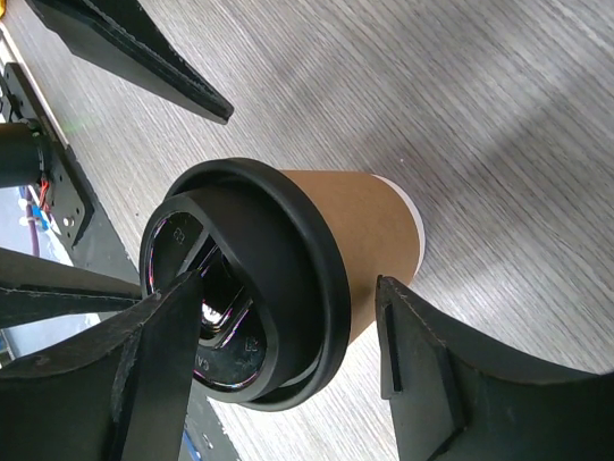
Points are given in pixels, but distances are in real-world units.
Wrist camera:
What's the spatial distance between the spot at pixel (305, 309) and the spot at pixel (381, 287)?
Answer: Around 2.6 cm
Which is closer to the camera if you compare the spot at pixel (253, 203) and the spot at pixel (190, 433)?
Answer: The spot at pixel (253, 203)
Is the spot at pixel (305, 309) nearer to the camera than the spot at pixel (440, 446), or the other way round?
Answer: The spot at pixel (440, 446)
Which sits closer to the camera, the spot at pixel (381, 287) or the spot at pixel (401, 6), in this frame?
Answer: The spot at pixel (381, 287)
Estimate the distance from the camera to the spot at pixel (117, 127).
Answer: Around 35.6 cm
